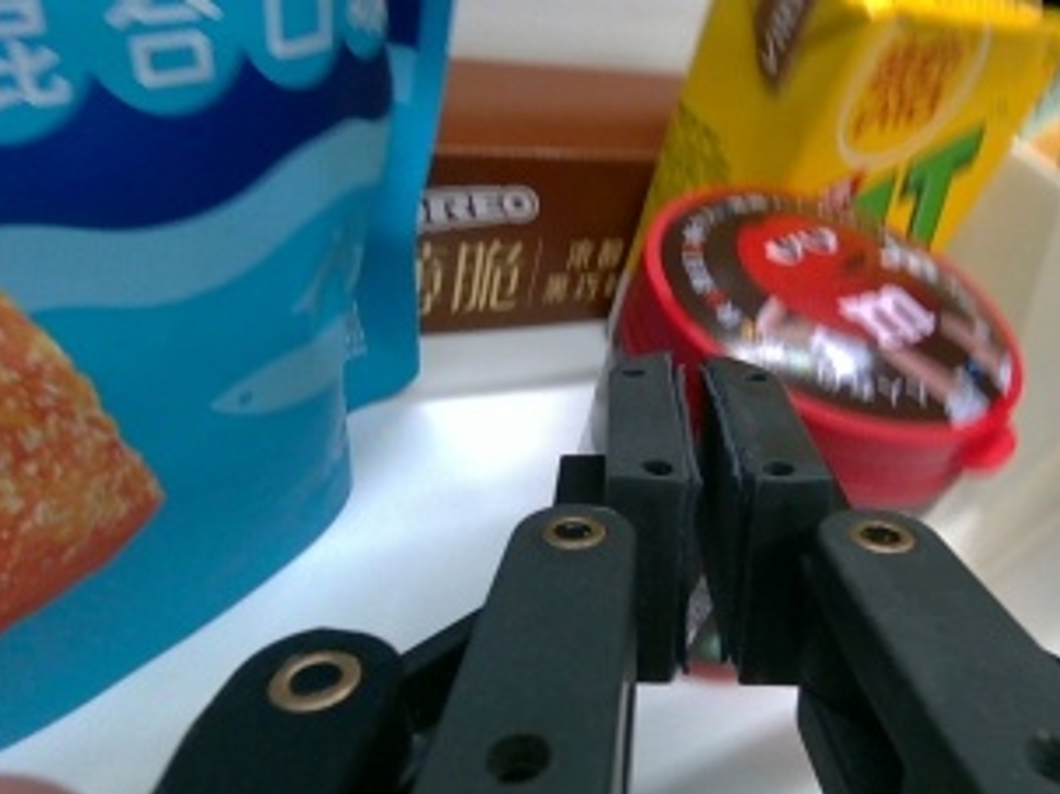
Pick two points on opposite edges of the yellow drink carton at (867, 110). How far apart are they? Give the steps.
Real size ≈ 7.4 cm
Opposite edges: (683, 88), (1016, 129)
Size in the image = √((1016 − 683)² + (129 − 88)²) = 336 px
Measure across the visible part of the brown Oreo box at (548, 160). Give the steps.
Real size ≈ 6.9 cm
Opposite edges: (534, 322), (557, 68)
Size in the image = √((557 − 534)² + (322 − 68)²) = 255 px
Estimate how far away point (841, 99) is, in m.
0.137
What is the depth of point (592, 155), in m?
0.179
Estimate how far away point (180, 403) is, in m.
0.099
